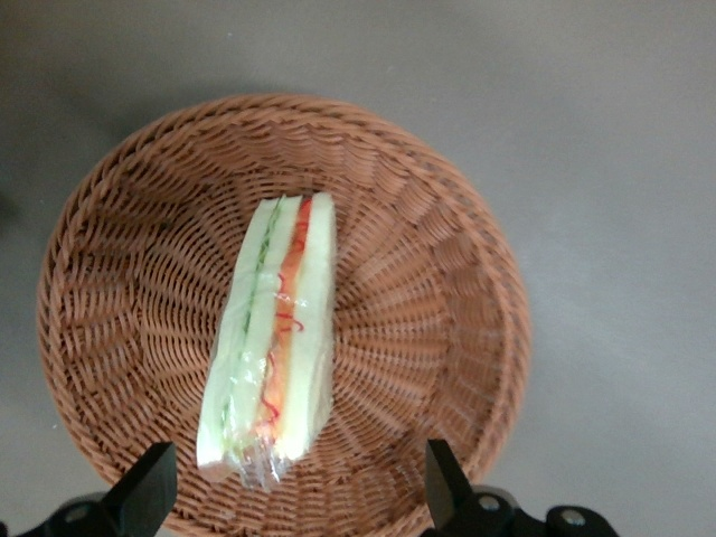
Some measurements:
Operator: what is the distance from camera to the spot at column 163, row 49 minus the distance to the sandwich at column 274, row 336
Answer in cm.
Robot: 7.0
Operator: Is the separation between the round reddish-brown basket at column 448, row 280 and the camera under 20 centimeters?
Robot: No.
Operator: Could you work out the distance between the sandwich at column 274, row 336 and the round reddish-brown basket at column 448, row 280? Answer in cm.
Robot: 12.3
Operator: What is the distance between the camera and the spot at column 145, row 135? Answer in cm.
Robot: 23.4
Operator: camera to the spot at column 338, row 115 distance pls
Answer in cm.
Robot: 23.3
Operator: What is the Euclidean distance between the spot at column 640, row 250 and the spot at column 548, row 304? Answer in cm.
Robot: 7.1
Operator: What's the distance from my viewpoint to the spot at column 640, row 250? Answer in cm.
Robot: 29.5
